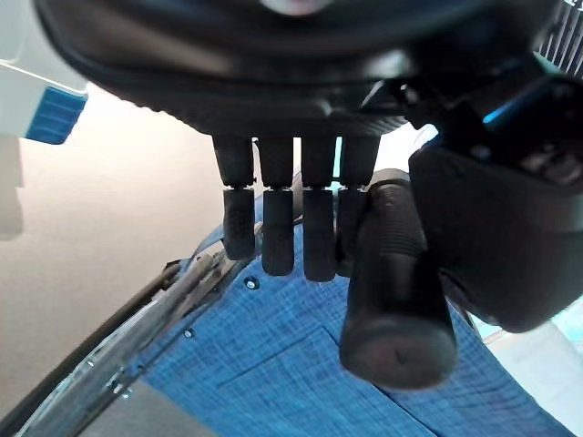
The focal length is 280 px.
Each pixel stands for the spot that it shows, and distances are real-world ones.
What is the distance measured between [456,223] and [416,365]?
0.108 ft

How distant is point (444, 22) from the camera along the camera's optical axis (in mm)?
48

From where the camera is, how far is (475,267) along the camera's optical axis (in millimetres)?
64

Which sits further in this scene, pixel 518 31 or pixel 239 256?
pixel 239 256

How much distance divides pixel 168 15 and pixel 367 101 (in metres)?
0.046

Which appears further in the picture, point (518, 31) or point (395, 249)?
point (395, 249)

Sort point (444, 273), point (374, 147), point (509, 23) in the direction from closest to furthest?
point (509, 23)
point (444, 273)
point (374, 147)

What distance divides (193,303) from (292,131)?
0.676 feet

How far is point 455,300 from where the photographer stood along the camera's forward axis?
0.242ft

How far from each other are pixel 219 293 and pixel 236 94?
0.638 feet

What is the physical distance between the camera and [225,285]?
22.2 centimetres

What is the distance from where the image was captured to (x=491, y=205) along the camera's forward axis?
0.055 meters

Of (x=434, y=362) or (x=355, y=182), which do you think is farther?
(x=355, y=182)

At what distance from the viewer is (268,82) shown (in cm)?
6.1

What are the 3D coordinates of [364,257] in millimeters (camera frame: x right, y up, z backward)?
(18, -8, -81)

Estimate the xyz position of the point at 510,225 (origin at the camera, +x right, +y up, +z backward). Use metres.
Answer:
(0.040, 0.001, -0.054)

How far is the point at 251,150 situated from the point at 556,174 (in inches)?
3.77

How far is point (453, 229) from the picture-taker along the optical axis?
64mm

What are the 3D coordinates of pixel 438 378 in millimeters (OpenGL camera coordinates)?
(30, -33, -62)

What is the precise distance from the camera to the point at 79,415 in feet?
0.806

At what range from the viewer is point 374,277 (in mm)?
72

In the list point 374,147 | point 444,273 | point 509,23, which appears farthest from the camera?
point 374,147

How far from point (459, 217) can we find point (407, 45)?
36 mm
